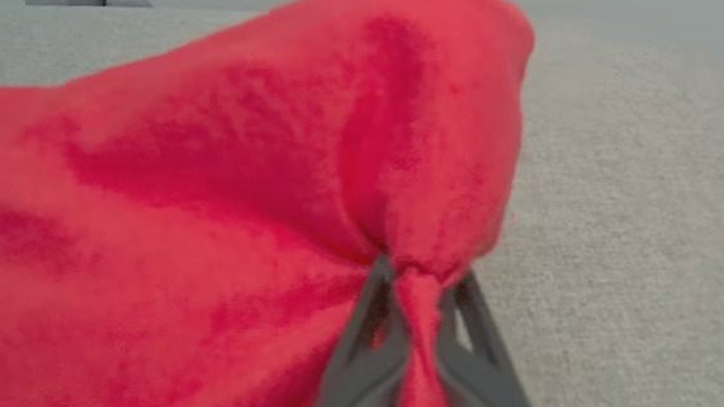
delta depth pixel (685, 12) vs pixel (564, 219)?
37.9cm
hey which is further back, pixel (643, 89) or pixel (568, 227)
pixel (643, 89)
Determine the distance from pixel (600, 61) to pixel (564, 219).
12.9cm
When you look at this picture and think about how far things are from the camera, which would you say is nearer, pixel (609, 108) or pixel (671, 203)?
pixel (671, 203)
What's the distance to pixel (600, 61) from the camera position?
29.2cm
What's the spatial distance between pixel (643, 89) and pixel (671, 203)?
8.4cm
